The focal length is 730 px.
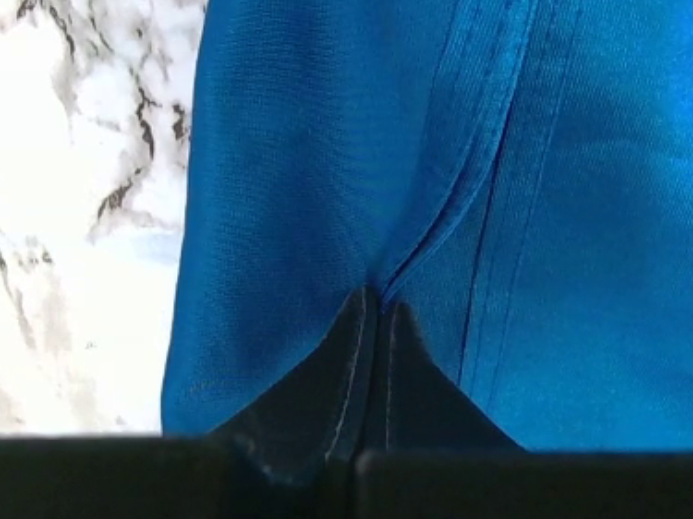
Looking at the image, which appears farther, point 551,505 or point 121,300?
point 121,300

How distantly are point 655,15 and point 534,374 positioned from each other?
0.078 metres

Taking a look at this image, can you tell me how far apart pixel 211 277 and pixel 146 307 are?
0.019 metres

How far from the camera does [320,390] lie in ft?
0.314

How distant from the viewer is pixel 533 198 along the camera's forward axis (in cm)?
14.1

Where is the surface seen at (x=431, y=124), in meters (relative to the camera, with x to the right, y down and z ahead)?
(0.016, -0.025, 0.134)

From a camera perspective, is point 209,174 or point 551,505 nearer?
point 551,505

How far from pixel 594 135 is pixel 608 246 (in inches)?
0.94

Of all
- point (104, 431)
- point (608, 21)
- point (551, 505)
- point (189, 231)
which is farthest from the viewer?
point (104, 431)

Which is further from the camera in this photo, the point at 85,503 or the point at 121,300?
the point at 121,300

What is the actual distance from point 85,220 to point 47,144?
0.054ft

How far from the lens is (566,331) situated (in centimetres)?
15.3

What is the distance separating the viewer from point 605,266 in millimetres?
146

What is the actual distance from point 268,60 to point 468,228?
0.050 metres

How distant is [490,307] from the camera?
5.97 inches

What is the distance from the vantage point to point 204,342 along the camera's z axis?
0.153 meters

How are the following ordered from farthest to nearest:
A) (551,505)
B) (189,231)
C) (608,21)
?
(189,231) > (608,21) > (551,505)

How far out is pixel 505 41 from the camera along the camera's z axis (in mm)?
127

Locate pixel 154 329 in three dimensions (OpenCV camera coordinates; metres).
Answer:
(-0.041, 0.015, 0.160)

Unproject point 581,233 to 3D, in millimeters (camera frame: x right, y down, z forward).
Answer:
(48, -5, 143)

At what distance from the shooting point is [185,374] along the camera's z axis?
157mm

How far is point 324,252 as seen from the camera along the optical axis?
147 millimetres
